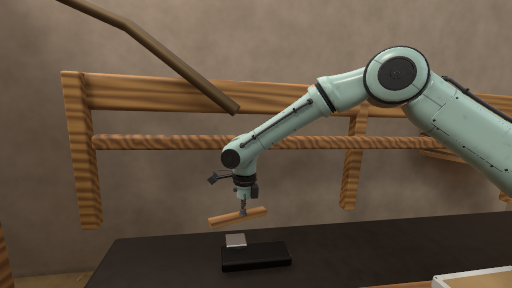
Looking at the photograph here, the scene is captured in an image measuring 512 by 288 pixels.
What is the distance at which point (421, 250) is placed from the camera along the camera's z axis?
977mm

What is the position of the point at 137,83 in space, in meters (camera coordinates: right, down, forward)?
(-0.588, -0.300, 1.133)

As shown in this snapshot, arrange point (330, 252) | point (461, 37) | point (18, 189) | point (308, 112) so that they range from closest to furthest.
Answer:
point (308, 112) → point (330, 252) → point (18, 189) → point (461, 37)

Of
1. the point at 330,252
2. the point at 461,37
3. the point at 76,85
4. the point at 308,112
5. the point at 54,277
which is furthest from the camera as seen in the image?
the point at 461,37

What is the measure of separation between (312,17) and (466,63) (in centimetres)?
144.4

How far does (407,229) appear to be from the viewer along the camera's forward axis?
3.714 feet

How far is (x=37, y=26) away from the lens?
4.416 feet

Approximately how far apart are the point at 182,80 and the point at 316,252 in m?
1.020

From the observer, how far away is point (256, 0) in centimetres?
153.5

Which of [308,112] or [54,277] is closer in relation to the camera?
[308,112]

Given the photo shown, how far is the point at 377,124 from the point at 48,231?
2620 mm

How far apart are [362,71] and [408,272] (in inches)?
32.56

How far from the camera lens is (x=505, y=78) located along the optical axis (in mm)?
2056

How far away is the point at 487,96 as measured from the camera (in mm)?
1551

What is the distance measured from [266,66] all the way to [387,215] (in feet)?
5.790

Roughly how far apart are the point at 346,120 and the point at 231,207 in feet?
3.822

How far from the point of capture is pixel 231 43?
1564 millimetres

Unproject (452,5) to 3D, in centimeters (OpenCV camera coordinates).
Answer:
(155.4, -109.6, 180.6)

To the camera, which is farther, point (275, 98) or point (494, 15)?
point (494, 15)

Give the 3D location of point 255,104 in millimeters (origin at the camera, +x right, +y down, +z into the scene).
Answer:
(-3, -219, 1265)

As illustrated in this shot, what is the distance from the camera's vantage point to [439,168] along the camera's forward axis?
214.0cm

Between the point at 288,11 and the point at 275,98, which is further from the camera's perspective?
the point at 288,11

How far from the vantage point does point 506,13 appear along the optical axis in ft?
6.274
